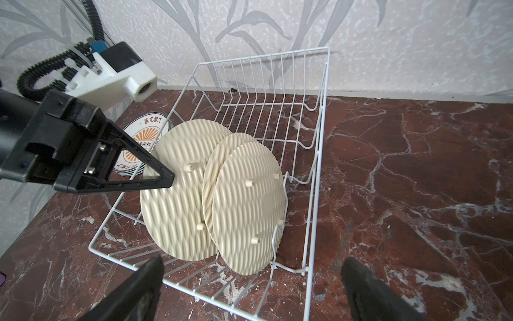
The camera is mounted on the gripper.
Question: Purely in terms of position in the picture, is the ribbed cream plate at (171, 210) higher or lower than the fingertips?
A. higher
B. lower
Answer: A.

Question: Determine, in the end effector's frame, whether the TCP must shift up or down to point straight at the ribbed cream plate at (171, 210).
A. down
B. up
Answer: A.

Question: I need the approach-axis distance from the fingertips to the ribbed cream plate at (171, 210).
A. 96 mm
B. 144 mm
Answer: A.

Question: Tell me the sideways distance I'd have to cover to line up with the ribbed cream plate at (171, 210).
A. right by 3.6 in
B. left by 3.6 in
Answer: B.

